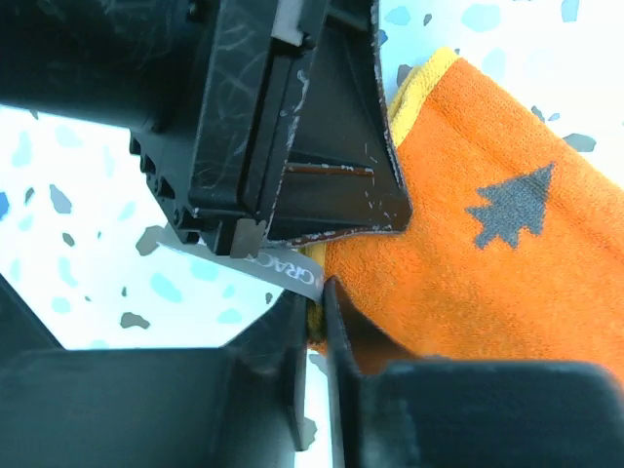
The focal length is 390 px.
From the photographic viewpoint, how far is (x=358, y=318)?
0.108m

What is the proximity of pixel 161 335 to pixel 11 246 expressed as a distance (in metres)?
0.111

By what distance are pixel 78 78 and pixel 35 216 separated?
19.4 cm

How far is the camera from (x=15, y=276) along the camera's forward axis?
229 millimetres

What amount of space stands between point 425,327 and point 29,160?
23.4cm

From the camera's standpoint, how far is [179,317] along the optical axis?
20.6cm

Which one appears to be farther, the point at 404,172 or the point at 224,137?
the point at 404,172

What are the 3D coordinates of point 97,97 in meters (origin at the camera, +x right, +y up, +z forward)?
(-0.044, 0.028, 0.075)

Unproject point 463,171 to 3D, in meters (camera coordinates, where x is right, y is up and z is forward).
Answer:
(0.059, 0.028, 0.158)

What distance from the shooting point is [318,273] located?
0.137m

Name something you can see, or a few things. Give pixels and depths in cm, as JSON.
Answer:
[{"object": "small white label", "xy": [278, 272], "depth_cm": 13.0}]

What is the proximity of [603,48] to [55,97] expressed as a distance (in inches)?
7.40

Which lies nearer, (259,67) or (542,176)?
(259,67)

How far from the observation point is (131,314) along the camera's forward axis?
0.213 metres

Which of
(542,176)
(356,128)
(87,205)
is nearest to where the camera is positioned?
(356,128)

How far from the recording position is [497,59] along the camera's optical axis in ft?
0.525

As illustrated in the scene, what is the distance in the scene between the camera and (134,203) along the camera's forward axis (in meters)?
0.206

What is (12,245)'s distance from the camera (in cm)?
22.7
